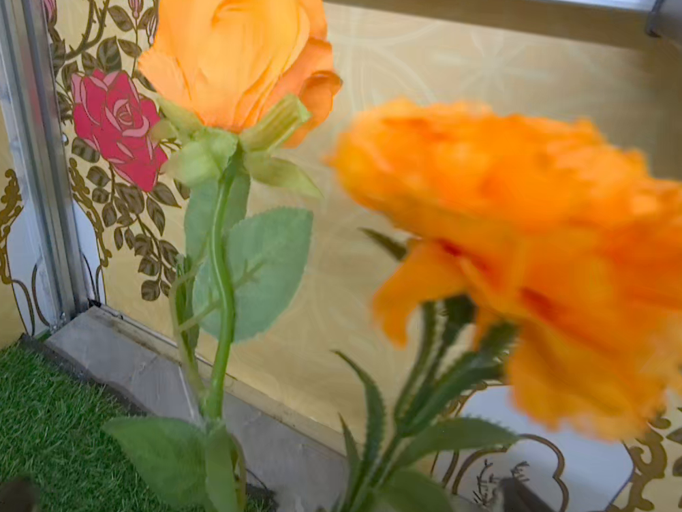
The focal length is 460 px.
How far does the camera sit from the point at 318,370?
0.443m

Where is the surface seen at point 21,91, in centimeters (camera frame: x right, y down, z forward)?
(-31.9, -15.3, 40.3)

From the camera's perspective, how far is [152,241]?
0.453 meters

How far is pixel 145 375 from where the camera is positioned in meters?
0.493

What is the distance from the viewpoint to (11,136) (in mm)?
428

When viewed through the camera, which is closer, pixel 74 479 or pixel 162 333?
pixel 74 479

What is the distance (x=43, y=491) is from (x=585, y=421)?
0.417 m

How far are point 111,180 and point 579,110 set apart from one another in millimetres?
400

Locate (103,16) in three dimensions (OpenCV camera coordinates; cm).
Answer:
(-20.8, -19.6, 36.5)

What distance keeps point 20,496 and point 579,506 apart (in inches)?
16.86

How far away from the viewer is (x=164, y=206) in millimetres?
429

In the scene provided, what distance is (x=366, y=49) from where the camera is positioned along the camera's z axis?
31.5 cm

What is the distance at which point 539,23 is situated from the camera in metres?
0.282

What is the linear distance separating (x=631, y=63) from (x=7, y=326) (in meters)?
0.634

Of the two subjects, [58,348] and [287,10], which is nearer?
[287,10]

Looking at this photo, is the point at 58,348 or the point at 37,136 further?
the point at 58,348

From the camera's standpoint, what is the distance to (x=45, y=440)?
383mm

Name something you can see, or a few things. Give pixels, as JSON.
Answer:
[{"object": "orange marigold", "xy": [544, 251]}]
